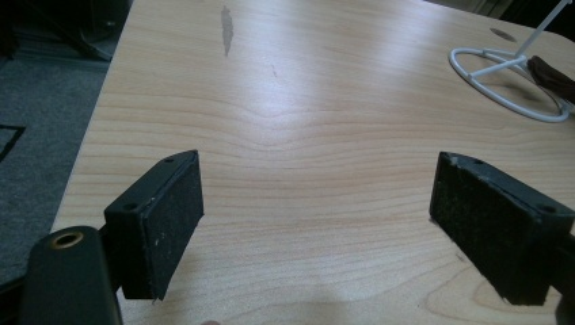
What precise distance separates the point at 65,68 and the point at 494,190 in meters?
1.489

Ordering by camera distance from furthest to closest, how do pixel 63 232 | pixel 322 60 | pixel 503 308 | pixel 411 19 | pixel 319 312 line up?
pixel 411 19
pixel 322 60
pixel 503 308
pixel 319 312
pixel 63 232

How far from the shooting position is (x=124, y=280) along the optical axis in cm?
6.8

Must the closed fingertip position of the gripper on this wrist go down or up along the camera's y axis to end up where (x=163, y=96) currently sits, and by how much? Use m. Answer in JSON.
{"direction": "up", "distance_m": 0.041}

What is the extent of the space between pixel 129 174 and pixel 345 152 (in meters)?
0.120

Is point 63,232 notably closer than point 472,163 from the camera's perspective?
Yes

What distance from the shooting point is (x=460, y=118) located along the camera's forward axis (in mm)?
252

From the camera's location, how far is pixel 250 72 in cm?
21.5

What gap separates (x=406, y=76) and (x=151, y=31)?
0.734 ft

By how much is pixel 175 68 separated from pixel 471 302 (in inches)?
8.42

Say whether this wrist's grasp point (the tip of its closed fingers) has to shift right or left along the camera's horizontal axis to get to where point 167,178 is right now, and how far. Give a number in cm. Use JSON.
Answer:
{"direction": "left", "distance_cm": 4.2}

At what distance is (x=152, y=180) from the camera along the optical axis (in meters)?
0.076

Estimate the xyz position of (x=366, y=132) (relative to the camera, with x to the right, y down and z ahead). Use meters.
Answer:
(0.054, -0.021, 0.203)

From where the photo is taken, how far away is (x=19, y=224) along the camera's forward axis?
2.479ft

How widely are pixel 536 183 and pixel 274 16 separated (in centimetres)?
26.6

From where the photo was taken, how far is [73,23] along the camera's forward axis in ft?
3.993

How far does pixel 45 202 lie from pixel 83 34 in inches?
32.32

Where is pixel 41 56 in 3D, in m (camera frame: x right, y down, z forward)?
(-0.993, -0.430, 1.177)

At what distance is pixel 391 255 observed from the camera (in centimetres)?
14.1

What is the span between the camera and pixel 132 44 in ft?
0.663

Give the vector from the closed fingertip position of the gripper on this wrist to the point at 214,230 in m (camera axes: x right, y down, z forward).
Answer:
(-0.041, 0.028, 0.016)

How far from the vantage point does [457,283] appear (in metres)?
0.140

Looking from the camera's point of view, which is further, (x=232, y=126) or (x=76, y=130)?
(x=76, y=130)

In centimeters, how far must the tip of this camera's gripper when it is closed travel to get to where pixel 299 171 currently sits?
5.1

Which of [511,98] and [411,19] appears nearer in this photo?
[511,98]

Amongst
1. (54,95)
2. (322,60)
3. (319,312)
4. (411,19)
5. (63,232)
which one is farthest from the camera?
(54,95)

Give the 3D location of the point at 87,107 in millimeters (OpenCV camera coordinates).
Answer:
(-730, -201, 1064)
